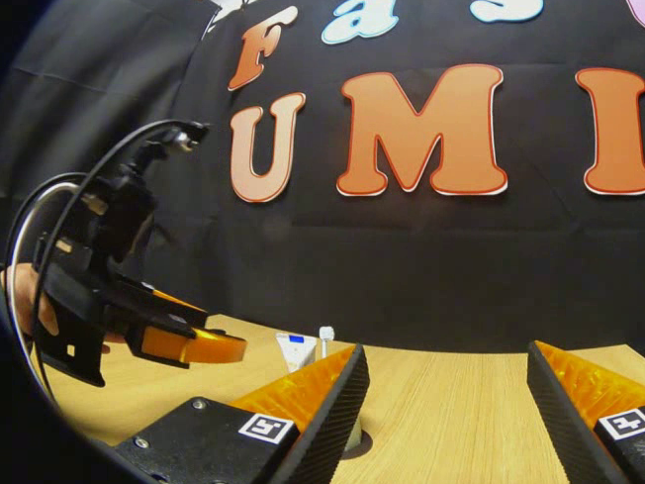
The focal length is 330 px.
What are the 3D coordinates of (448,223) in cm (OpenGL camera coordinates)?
(24.1, 4.0, -57.1)

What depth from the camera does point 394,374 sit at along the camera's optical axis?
0.567 m

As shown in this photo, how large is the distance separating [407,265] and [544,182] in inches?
13.20

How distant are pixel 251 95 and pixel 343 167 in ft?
1.539

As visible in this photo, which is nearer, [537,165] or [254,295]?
[537,165]

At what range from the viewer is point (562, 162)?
426mm

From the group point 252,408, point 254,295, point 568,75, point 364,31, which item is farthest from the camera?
point 254,295

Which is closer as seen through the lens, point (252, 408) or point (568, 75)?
point (252, 408)

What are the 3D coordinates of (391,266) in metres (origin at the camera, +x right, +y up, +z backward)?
(0.144, -0.060, -0.660)

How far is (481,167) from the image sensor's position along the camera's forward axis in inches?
20.13

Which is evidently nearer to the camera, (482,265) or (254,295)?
(482,265)

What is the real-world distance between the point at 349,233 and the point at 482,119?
0.392 m

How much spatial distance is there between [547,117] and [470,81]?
17.9 cm

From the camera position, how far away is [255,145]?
2.858ft

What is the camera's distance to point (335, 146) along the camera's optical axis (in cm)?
69.8

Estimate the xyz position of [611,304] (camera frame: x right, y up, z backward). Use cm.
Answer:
(52.8, -16.1, -40.7)

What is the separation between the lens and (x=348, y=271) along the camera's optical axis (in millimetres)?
725

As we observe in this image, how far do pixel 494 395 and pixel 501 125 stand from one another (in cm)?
55.7

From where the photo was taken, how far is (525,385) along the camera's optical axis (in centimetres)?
41.1

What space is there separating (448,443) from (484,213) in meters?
0.454

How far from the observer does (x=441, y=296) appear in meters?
0.609

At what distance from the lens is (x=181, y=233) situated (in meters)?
1.017

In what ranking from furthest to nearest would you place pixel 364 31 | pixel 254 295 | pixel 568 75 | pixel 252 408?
pixel 254 295, pixel 364 31, pixel 568 75, pixel 252 408
